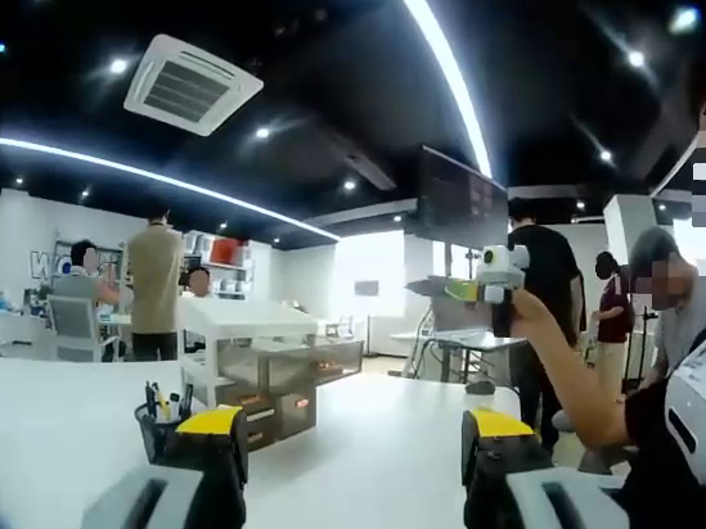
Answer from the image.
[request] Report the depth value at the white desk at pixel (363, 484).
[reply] The camera is 28 cm from the white desk at pixel (363, 484).
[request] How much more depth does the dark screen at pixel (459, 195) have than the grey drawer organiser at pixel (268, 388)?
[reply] The dark screen at pixel (459, 195) is 71 cm farther back.
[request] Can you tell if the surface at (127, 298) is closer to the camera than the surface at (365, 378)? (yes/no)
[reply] no
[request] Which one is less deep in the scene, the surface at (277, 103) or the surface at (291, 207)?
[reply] Going with the surface at (277, 103).
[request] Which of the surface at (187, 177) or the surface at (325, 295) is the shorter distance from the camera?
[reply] It's the surface at (187, 177).
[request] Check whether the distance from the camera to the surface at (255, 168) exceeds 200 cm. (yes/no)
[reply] yes
